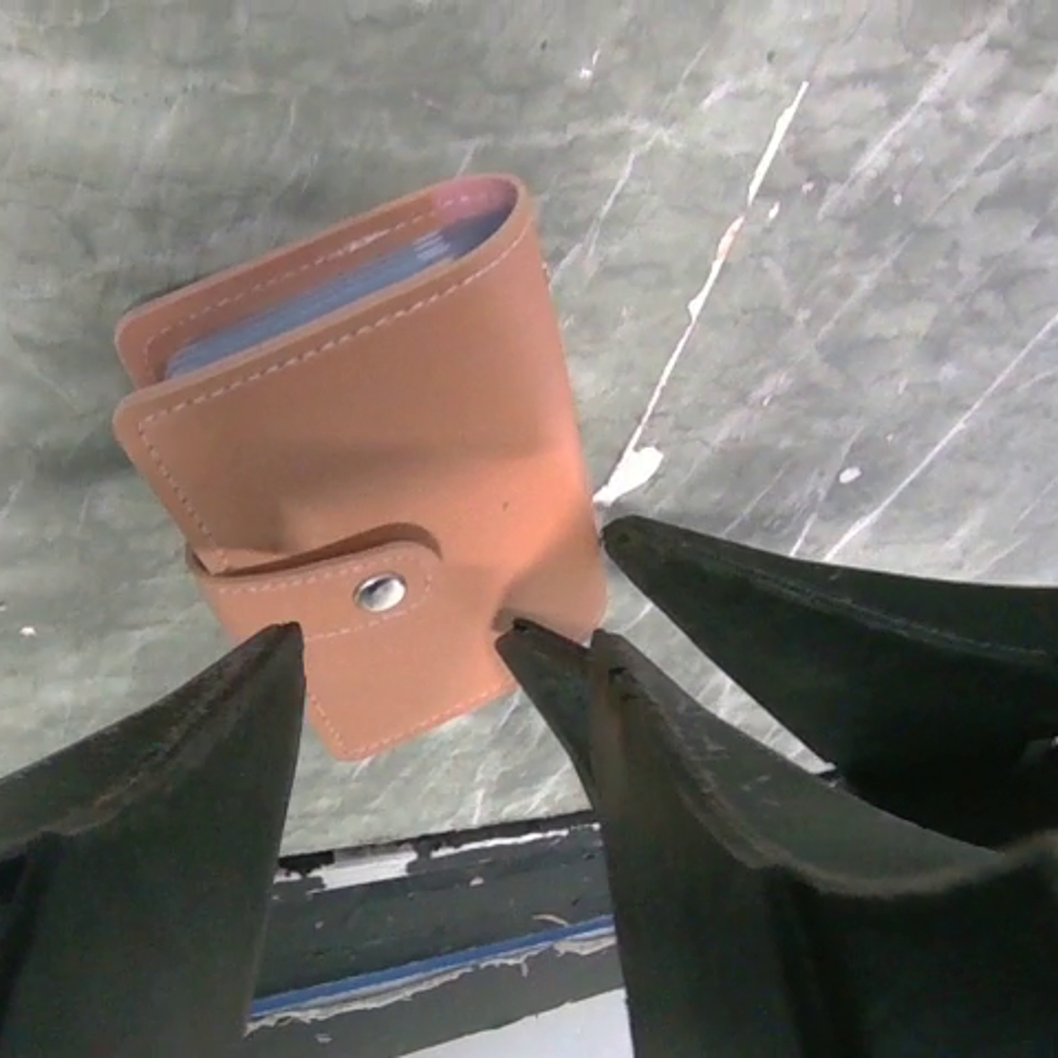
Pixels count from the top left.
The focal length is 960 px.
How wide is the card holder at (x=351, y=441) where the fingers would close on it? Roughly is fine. Best guess: 3 inches.
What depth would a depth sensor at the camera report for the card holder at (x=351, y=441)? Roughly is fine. Roughly 6 inches from the viewpoint.
